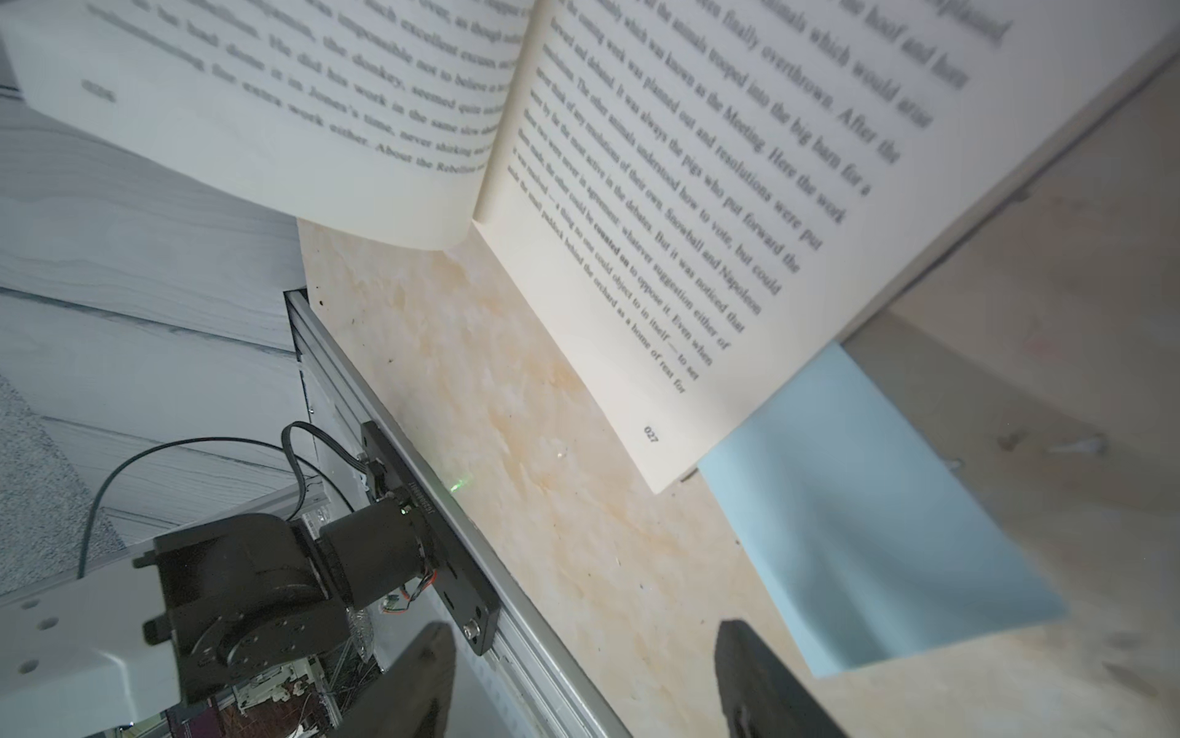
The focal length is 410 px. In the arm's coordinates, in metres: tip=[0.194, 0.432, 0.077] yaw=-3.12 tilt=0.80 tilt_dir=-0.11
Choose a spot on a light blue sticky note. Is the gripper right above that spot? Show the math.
Light blue sticky note: pixel (882, 510)
Spot straight below the gripper: (720, 503)
Error right in the image: about 0.042 m
Error up in the image: about 0.025 m
Image right, in the arm's axes = (cos(yaw), sin(yaw)) = (cos(-3.12), sin(-3.12)) = (-1.000, -0.022)
Image up, in the arm's axes = (-sin(yaw), cos(yaw)) = (0.022, -1.000)
Move = error right * image right + error up * image up = 0.042 * (-1.000, -0.022) + 0.025 * (0.022, -1.000) = (-0.041, -0.026) m
Goal = tip + move = (0.194, 0.432) + (-0.041, -0.026) = (0.153, 0.406) m
Length of the move = sqrt((-0.041)^2 + (-0.026)^2) = 0.049 m
Lined up (within 0.02 m)? 0.049 >= 0.02, so no
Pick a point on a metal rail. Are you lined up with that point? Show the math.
Metal rail: pixel (413, 457)
Spot straight below the gripper: (720, 503)
Error right in the image: about -0.248 m
Error up in the image: about -0.086 m, after correcting for the viewing angle (in raw pixels, the point is above the landing spot)
Image right, in the arm's axes = (cos(yaw), sin(yaw)) = (cos(-3.12), sin(-3.12)) = (-1.000, -0.022)
Image up, in the arm's axes = (-sin(yaw), cos(yaw)) = (0.022, -1.000)
Move = error right * image right + error up * image up = -0.248 * (-1.000, -0.022) + (-0.086) * (0.022, -1.000) = (0.246, 0.091) m
Goal = tip + move = (0.194, 0.432) + (0.246, 0.091) = (0.440, 0.523) m
Length of the move = sqrt(0.246^2 + 0.091^2) = 0.262 m
Lined up (within 0.02 m)? 0.262 >= 0.02, so no
